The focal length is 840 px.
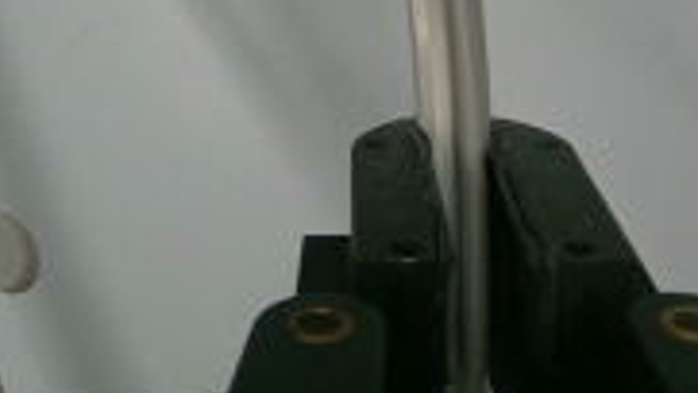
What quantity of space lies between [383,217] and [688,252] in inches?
4.77

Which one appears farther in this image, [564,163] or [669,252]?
[669,252]

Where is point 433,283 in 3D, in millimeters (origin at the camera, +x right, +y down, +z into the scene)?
(8, 8, 77)

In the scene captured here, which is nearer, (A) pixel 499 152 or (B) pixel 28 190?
(A) pixel 499 152

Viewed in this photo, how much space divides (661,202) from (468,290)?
107 millimetres

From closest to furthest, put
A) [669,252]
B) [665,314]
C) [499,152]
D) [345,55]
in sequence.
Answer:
[665,314], [499,152], [669,252], [345,55]

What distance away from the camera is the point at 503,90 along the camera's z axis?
197 mm

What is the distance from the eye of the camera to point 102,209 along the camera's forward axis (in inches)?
8.04

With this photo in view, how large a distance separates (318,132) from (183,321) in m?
0.05

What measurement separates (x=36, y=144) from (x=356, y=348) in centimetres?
16.5

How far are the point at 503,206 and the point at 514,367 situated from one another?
1.7 cm

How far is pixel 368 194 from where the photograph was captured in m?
0.09

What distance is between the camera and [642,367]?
0.225 ft

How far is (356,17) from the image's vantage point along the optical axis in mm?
207

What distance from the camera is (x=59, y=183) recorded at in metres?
0.21

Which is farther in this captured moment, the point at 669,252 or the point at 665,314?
the point at 669,252

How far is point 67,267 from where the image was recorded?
0.662 feet

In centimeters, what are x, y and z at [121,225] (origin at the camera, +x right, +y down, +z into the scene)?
(-5.4, 0.7, 20.3)

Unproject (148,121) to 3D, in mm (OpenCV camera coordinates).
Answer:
(-49, -19, 208)

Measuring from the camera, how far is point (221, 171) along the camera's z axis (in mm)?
202

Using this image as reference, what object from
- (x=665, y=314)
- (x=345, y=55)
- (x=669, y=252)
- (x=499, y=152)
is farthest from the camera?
(x=345, y=55)

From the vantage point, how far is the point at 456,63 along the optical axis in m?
0.10
